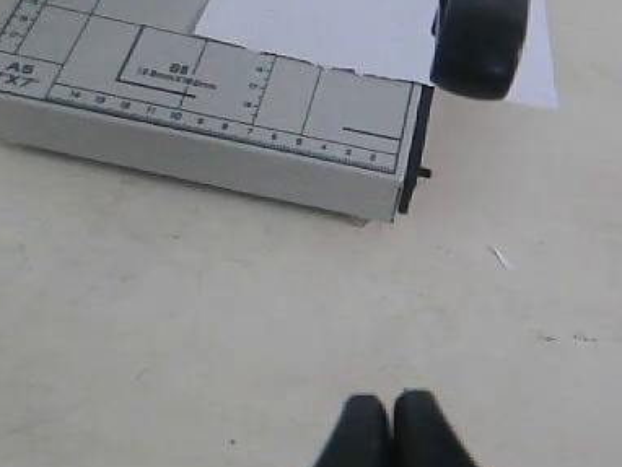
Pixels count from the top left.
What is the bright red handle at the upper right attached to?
The handle at the upper right is black, not red, and it appears to belong to the paper cutter.
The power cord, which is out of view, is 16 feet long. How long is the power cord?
The power cord is 16 feet long.
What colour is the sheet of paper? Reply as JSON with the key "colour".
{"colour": "white"}
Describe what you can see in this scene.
A grey paper cutter with printed rulers and size markings sits on a pale, slightly marked surface, with a sheet of paper on top of it. A black handle is at the upper right. The dark tips of the gripper show at the bottom edge.
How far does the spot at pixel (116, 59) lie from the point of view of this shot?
34.6 centimetres
